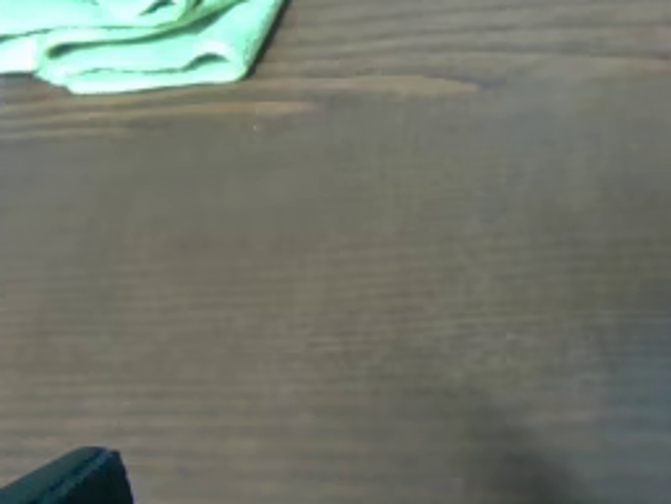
The point at 643,390 is how far from the camera? [centimeters]
approximately 21.7 cm
Which of the point at 599,43 or the point at 661,254 is the shorter distance from the camera?
the point at 661,254
Say whether the point at 612,74 sits closer to the lens than the point at 77,58 does. (yes/no)
yes
Compute the depth of the point at 570,87 in camera coordinates. [centimeters]
approximately 28.9 cm
Along the viewing direction, how far away is the point at 640,181? [centimeters]
approximately 25.6 cm
